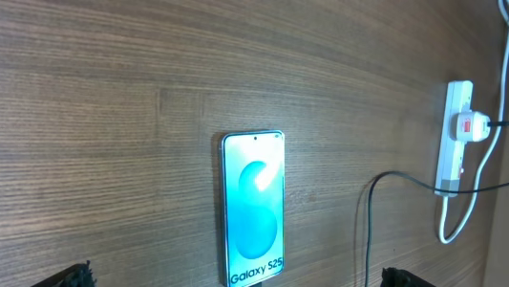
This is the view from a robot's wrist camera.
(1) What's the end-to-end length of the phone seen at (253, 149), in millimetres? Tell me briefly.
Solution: The longest visible dimension of the phone seen at (253, 149) is 144 millimetres.
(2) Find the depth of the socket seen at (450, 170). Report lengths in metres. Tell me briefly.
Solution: The camera sees the socket seen at (450, 170) at a depth of 0.548 metres.
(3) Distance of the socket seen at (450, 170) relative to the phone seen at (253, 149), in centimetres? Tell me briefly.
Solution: The distance from the phone seen at (253, 149) to the socket seen at (450, 170) is 45.0 centimetres.
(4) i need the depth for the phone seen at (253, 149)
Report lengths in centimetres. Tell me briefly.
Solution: The distance between the lens and the phone seen at (253, 149) is 27.8 centimetres.
